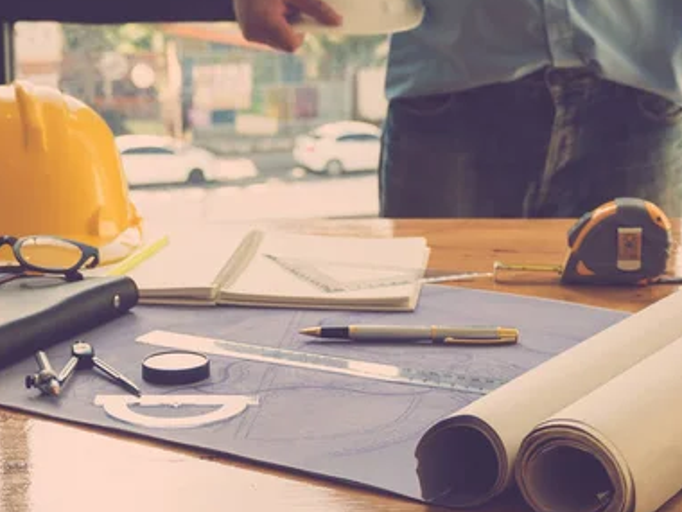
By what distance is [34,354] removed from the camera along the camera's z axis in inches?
34.6

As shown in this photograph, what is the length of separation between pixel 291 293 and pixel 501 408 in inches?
17.2

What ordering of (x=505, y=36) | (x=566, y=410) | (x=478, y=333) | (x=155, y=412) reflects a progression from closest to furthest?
(x=566, y=410)
(x=155, y=412)
(x=478, y=333)
(x=505, y=36)

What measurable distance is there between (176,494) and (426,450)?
0.45 feet

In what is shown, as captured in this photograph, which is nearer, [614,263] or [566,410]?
[566,410]

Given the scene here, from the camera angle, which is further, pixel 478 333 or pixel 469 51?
pixel 469 51

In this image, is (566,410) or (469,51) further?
(469,51)

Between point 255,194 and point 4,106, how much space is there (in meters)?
1.44

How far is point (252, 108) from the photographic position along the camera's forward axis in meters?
2.60

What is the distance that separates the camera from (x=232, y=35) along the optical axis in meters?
2.54

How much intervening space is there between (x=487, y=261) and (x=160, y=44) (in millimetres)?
1489

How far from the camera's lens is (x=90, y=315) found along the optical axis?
0.95 metres

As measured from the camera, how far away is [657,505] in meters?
0.62

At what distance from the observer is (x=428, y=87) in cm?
170

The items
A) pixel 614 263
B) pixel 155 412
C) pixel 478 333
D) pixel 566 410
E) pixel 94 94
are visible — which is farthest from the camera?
pixel 94 94

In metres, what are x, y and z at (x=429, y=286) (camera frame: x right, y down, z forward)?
(0.08, 0.03, 1.12)

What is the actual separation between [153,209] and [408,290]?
164cm

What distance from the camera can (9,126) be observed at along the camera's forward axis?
122cm

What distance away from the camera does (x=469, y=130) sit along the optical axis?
1690 millimetres

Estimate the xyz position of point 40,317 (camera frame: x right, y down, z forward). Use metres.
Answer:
(-0.23, 0.05, 0.89)

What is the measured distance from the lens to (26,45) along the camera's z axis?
254cm

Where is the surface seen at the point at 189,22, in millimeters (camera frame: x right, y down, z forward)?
(-320, -493, 2479)

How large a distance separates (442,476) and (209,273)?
493 mm
